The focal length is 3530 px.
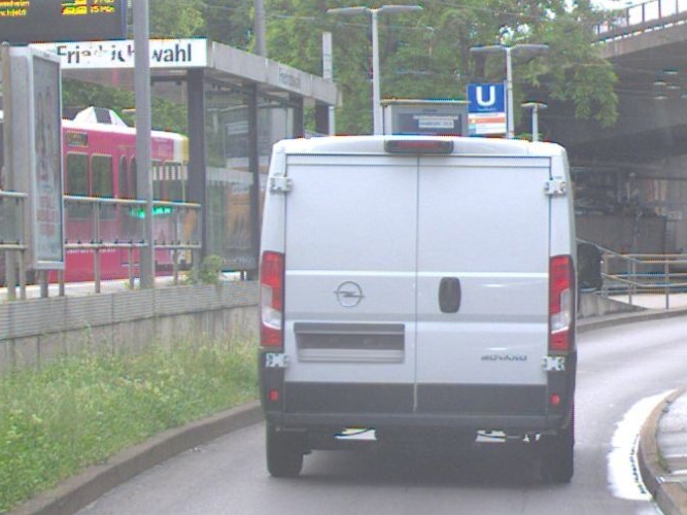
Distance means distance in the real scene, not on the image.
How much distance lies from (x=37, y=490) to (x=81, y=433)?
3309 millimetres

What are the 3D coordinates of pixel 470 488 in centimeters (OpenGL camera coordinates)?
(80, -145, -2225)

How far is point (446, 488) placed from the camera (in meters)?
22.2

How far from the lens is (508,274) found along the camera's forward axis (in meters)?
21.7

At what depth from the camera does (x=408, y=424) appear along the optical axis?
71.2 feet

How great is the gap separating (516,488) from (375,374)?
1.30 m

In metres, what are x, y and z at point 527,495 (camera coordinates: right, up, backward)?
(1.14, -1.47, -21.83)

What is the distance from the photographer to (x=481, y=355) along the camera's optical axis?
855 inches

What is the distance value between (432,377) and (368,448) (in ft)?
3.35

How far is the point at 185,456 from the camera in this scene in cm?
2402

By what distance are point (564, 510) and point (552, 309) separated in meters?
1.60

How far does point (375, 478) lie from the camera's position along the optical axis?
75.8 ft

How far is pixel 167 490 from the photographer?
2148cm

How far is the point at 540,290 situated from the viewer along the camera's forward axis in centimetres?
2166

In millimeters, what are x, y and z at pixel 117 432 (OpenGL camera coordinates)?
(-1447, -1116, -22734)

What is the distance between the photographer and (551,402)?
21.6 m
